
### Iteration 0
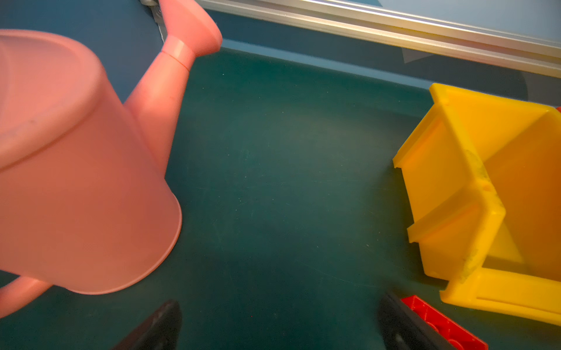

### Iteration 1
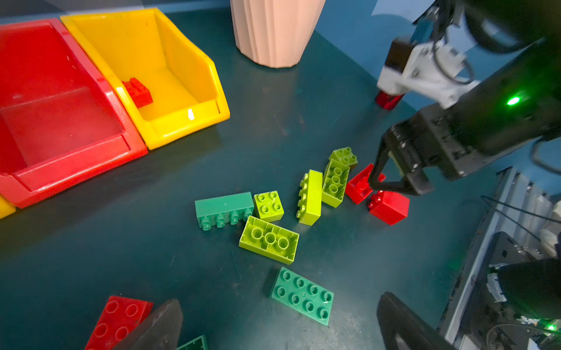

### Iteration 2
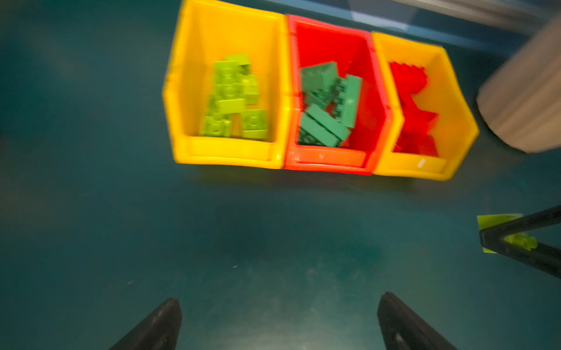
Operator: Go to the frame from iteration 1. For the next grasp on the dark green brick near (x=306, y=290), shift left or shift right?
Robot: right
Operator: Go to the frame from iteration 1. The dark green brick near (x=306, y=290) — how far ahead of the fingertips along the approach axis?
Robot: 7.2 centimeters
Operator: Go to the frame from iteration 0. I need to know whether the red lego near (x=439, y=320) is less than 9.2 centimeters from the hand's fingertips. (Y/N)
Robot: N
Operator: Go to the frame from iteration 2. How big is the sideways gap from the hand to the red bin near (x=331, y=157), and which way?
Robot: right: 6.5 centimeters
